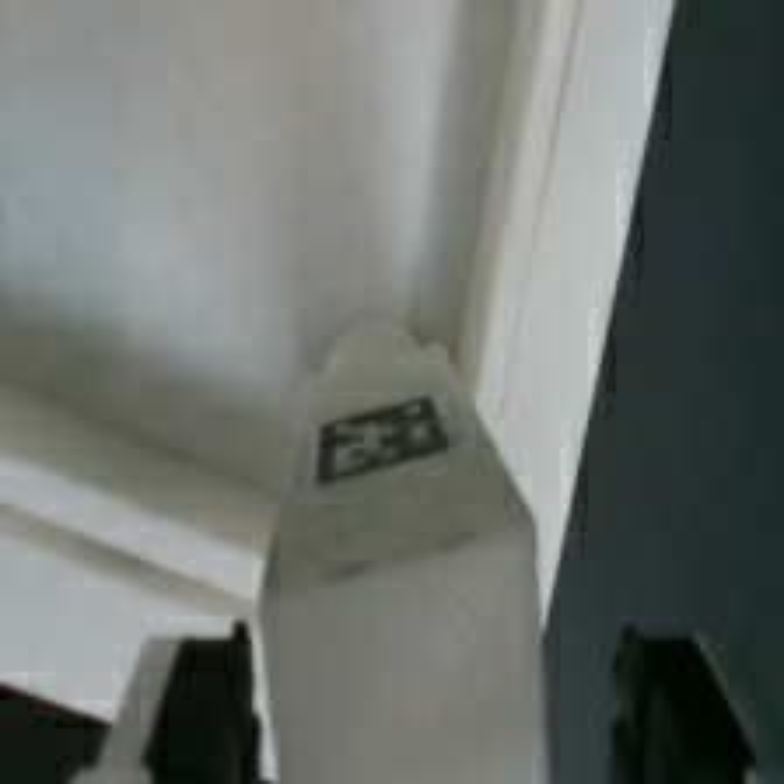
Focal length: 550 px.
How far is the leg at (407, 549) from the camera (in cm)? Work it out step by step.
Real size ~ 3.0 cm
Endpoints: (271, 549), (533, 549)
Size in the image = 533 - 271 = 262 px
Depth = focal length * real size / size in the image = 550 * 3.0 / 262 = 6.3 cm
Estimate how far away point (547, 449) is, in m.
0.13
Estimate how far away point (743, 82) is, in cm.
15.0
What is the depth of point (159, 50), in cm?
13.5
